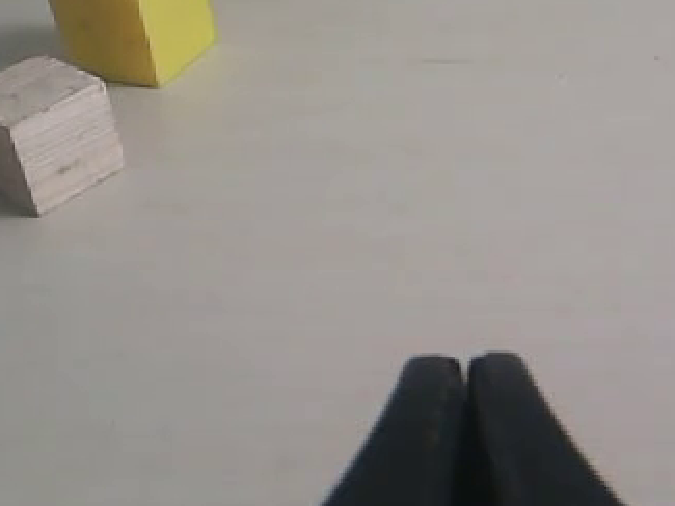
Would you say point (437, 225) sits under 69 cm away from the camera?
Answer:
Yes
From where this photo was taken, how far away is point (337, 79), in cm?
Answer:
56.3
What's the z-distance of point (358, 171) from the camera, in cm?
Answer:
49.0
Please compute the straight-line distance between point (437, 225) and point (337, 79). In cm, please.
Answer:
14.8
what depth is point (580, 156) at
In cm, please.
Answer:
47.6
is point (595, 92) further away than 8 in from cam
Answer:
Yes
